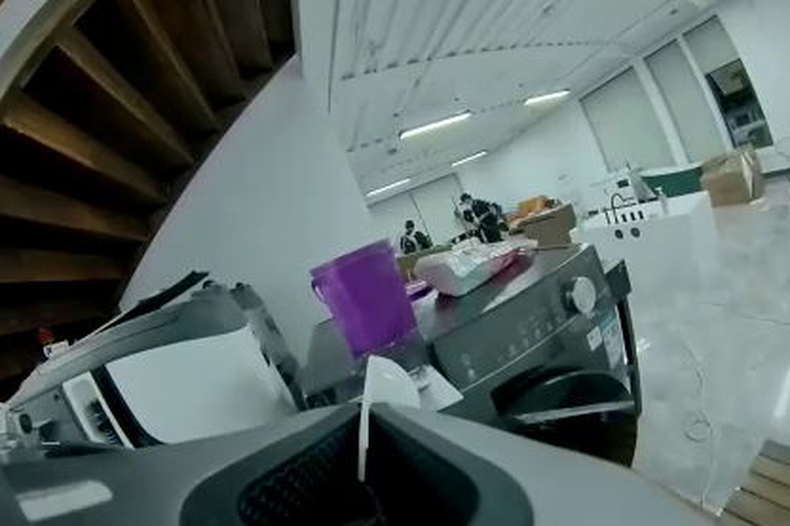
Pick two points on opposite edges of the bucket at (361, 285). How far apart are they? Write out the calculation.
Real size: about 13.2 cm
Opposite edges: (333, 313), (403, 284)
Apparent size = sqrt((403 - 333)^2 + (313 - 284)^2) = 76 px
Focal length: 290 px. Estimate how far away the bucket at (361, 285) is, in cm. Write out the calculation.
Distance from the camera = focal length * real size / apparent size = 290 * 13.2 / 76 = 50.4 cm
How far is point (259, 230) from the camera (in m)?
1.744
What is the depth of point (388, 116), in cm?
355.5
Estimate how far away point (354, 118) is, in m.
3.306
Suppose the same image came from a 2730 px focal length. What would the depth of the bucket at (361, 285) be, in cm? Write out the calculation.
Distance from the camera = focal length * real size / apparent size = 2730 * 13.2 / 76 = 474.2 cm
